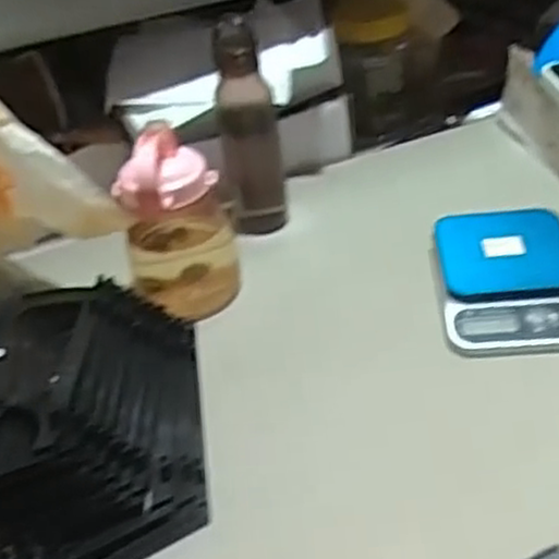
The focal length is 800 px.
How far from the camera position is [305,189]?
1071 mm

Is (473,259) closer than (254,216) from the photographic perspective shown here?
Yes

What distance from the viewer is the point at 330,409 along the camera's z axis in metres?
0.79

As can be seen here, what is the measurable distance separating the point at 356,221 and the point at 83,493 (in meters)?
0.51

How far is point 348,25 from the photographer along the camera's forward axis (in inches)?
44.48

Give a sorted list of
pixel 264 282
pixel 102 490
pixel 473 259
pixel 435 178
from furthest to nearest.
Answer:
1. pixel 435 178
2. pixel 264 282
3. pixel 473 259
4. pixel 102 490

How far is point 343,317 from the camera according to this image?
0.88m

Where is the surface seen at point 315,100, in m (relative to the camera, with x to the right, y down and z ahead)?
(0.048, -0.236, 1.067)

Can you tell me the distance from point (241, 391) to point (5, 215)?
0.30 m

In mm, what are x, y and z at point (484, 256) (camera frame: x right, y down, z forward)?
(220, -25, 849)

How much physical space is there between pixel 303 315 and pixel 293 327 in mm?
21

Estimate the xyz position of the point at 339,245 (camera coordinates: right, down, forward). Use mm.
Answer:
(73, -41, 974)

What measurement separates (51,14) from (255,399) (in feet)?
1.60

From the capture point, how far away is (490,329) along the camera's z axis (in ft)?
2.59

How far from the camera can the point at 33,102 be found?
106.1 centimetres

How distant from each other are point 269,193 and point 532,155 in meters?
0.34

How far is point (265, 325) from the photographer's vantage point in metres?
0.87

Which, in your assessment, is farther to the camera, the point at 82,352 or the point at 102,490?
the point at 82,352

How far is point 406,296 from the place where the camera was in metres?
0.89

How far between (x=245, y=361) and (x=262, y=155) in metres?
0.26

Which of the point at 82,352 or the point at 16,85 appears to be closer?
the point at 82,352

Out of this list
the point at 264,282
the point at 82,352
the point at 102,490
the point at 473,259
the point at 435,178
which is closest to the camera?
the point at 102,490

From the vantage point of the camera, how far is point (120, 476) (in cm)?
65.7
